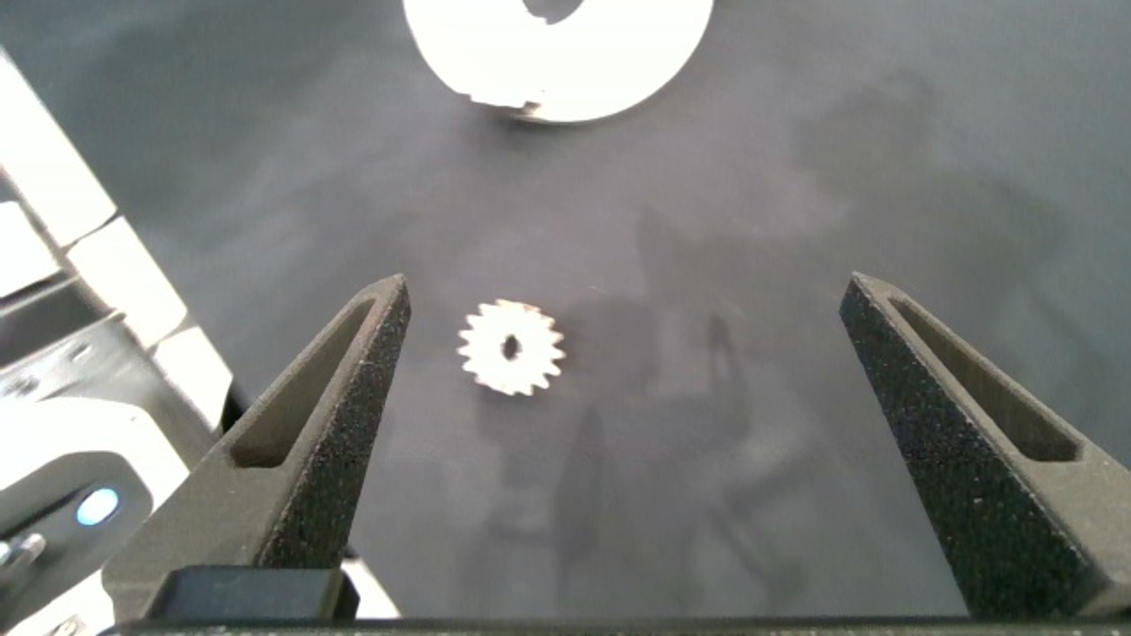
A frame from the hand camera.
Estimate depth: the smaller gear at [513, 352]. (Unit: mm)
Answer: That's 264 mm.
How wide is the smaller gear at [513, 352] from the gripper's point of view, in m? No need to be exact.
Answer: Probably around 0.04 m.
